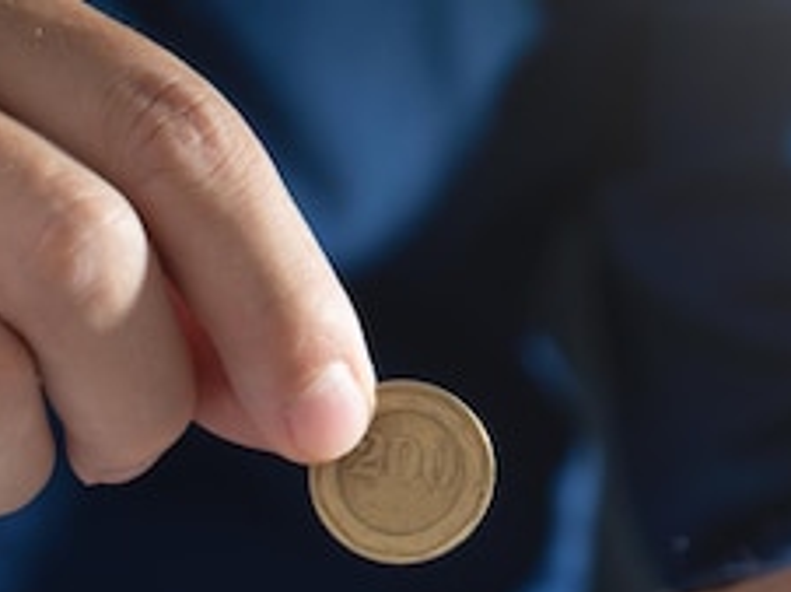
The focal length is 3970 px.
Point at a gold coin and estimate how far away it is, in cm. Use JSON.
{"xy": [407, 478], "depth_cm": 54.3}
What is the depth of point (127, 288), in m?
0.505
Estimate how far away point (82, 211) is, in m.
0.502
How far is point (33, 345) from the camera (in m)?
0.515
